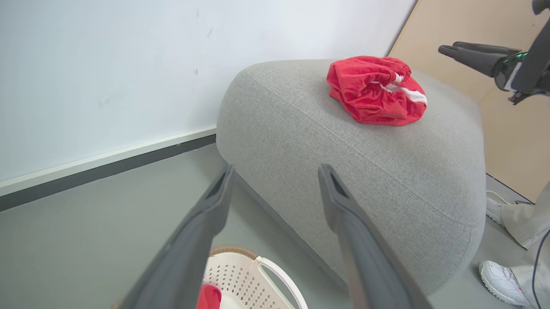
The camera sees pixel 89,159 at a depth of 43.9 centimetres.
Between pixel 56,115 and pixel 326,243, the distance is 55.6 centimetres.
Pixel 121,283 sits 36.2 centimetres from the camera.
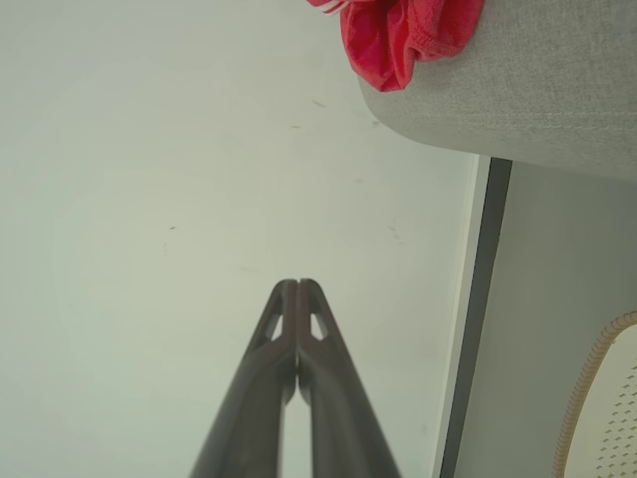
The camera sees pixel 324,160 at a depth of 62.7 centimetres.
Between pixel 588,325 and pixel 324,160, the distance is 46.7 centimetres.
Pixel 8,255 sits 60.5 centimetres from the camera.
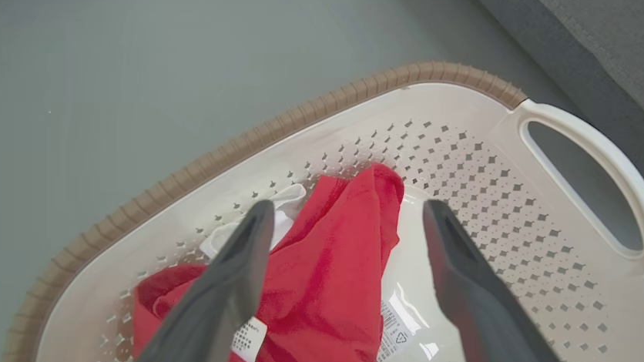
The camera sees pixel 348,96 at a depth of 21.0 centimetres.
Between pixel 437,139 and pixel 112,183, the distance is 27.5 centimetres.
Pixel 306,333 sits 23.2 centimetres from the camera.
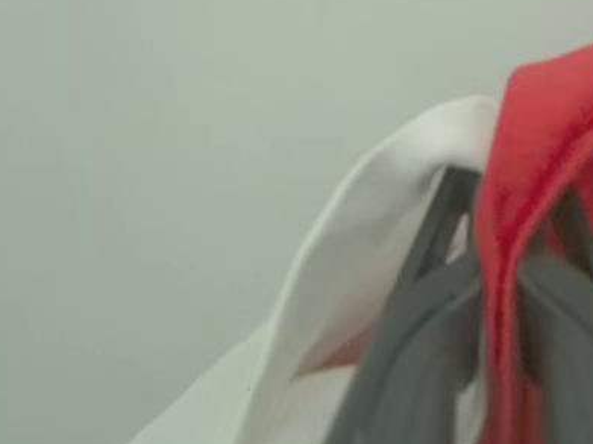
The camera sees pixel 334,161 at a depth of 59.1 centimetres.
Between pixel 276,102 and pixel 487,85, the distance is 17.7 centimetres.
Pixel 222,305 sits 62.8 centimetres from the camera.
